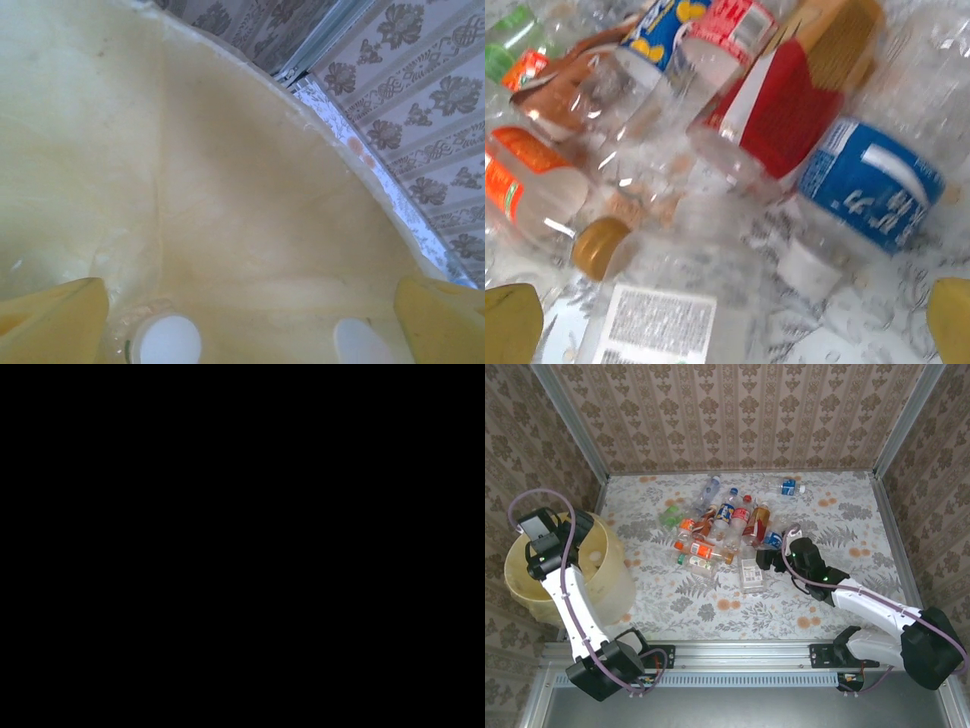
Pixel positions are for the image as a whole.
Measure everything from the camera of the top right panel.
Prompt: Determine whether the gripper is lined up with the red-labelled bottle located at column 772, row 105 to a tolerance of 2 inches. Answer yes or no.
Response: Yes.

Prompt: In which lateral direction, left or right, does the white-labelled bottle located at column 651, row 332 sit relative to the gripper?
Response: Left.

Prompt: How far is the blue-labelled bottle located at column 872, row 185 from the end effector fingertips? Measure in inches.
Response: 4.3 inches.

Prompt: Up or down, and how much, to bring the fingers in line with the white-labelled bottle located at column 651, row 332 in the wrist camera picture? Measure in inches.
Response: Down by 3.5 inches.

